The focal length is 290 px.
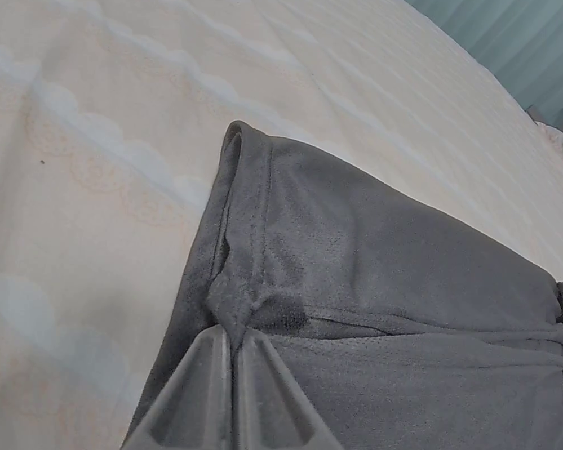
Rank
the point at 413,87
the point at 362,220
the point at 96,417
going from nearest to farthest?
the point at 96,417, the point at 362,220, the point at 413,87

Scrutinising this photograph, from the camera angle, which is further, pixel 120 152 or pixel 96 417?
pixel 120 152

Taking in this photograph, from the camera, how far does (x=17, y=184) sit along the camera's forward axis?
8.5 centimetres

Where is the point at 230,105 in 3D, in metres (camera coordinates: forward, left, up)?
(0.164, 0.029, 0.072)

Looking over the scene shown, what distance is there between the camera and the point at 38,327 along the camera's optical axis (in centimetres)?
7.4

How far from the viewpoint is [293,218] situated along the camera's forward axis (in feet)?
0.419

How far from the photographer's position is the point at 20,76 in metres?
0.099

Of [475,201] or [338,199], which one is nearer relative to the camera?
[338,199]

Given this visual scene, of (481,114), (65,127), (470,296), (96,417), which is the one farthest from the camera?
(481,114)

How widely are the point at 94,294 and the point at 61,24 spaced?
17.3 centimetres

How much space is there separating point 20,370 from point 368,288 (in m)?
0.137

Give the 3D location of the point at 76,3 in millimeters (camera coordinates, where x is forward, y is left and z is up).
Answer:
(139, 142, 157)

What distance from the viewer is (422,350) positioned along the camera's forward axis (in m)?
0.135

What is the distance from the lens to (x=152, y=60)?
0.150 meters

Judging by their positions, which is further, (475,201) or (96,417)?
(475,201)

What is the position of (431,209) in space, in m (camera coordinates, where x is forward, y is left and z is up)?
(0.188, -0.100, 0.008)

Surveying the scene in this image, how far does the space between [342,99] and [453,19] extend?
5.150 feet

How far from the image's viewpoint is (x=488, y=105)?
0.602 m

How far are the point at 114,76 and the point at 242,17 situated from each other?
0.511 feet

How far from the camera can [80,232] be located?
9.4 centimetres

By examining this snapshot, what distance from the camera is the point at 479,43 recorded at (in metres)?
1.241

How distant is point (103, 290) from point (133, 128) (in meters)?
0.079

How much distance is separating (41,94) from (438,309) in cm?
23.4
